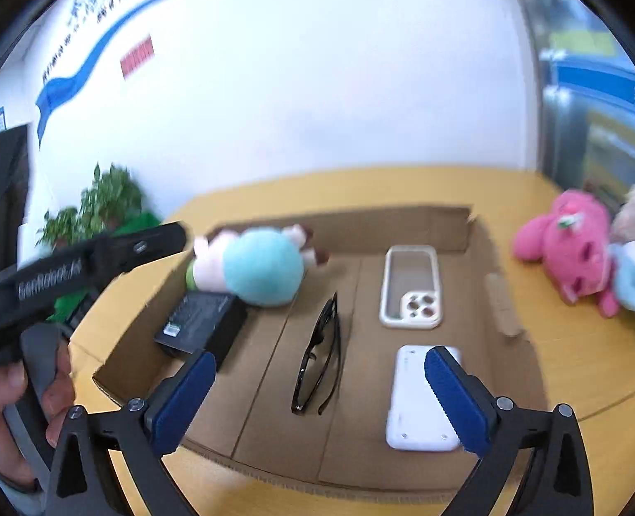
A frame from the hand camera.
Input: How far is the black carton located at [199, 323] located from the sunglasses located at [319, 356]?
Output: 6.0 inches
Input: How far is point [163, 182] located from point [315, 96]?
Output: 30.3 inches
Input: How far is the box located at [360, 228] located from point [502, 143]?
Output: 27.1 inches
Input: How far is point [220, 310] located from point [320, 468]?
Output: 8.5 inches
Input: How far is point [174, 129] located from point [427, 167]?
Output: 37.6 inches
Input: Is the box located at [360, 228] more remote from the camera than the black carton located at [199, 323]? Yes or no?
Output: yes
